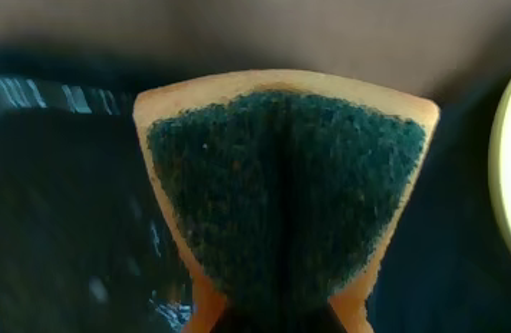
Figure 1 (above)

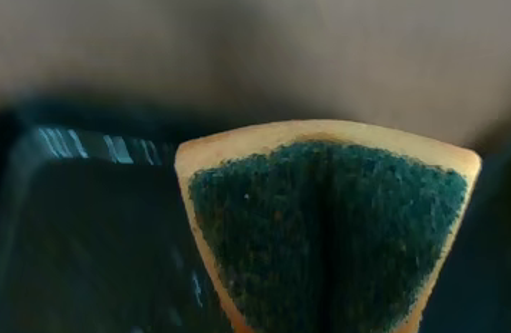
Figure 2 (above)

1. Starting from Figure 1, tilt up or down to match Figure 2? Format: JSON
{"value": "up"}
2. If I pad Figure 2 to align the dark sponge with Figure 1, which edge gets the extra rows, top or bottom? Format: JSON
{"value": "bottom"}
